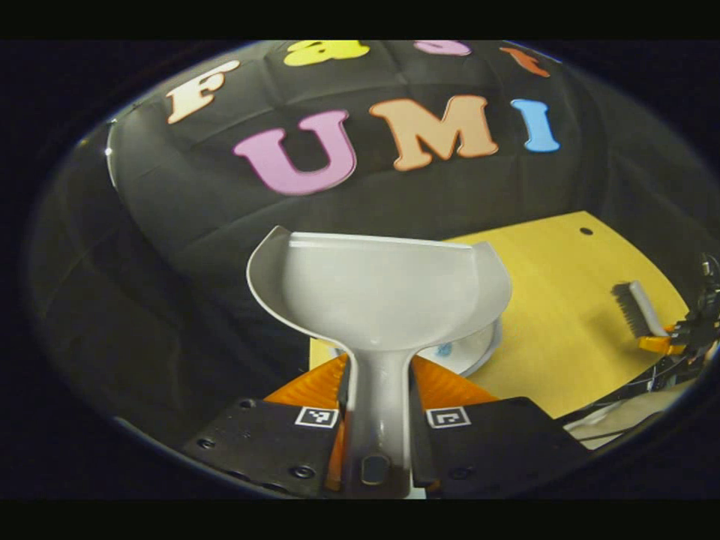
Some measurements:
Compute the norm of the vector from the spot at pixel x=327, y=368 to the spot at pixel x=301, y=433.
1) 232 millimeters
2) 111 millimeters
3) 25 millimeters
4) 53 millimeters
4)
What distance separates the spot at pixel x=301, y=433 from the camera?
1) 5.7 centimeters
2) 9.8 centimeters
1)
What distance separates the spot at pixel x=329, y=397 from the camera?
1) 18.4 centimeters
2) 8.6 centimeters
2)
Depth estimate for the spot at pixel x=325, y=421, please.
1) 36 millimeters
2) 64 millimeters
2)
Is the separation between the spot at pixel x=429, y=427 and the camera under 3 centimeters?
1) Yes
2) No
2)
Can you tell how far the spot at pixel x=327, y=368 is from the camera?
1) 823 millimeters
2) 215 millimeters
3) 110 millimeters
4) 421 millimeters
3)
